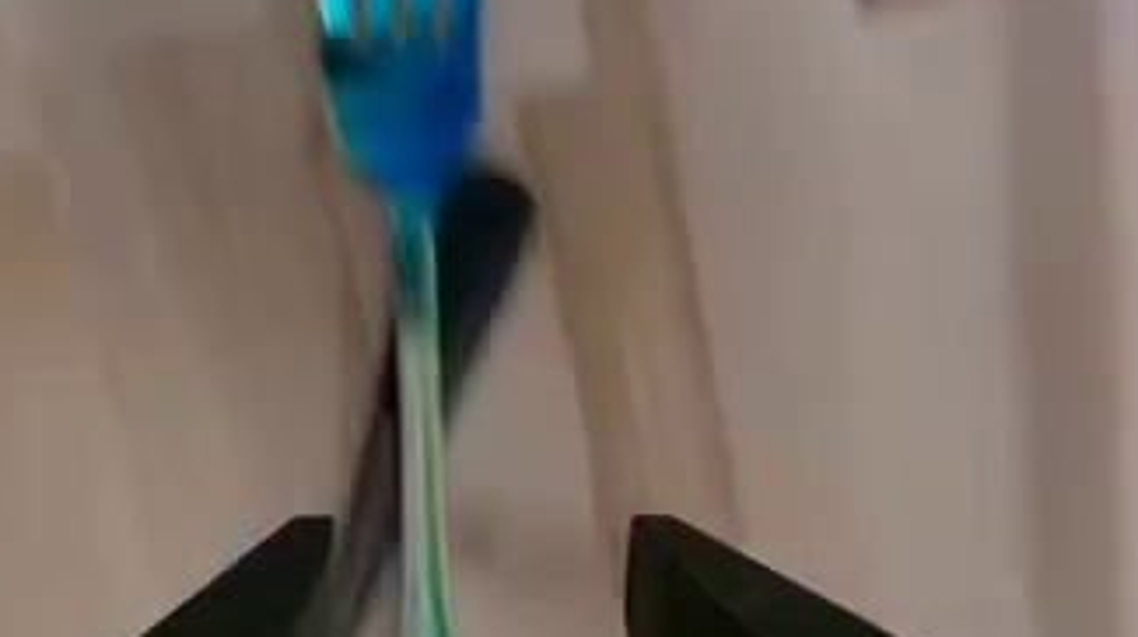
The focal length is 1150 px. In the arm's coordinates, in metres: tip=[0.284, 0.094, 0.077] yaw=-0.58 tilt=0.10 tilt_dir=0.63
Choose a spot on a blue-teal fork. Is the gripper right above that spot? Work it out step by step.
Blue-teal fork: pixel (414, 355)
Spot straight below the gripper: (448, 363)
Offset right in the picture ≈ -0.006 m
Offset up in the picture ≈ 0.001 m
Picture right, in the arm's axes = (cos(yaw), sin(yaw)) = (cos(-0.58), sin(-0.58)) = (0.836, -0.548)
Picture up, in the arm's axes = (-sin(yaw), cos(yaw)) = (0.548, 0.836)
Move = offset right × picture right + offset up × picture up = -0.006 × (0.836, -0.548) + 0.001 × (0.548, 0.836) = (-0.004, 0.004) m
Goal = tip + move = (0.284, 0.094) + (-0.004, 0.004) = (0.280, 0.098) m
Length of the move = √((-0.004)² + 0.004²) = 0.006 m
Lined up (within 0.02 m)? 0.006 < 0.02, so yes
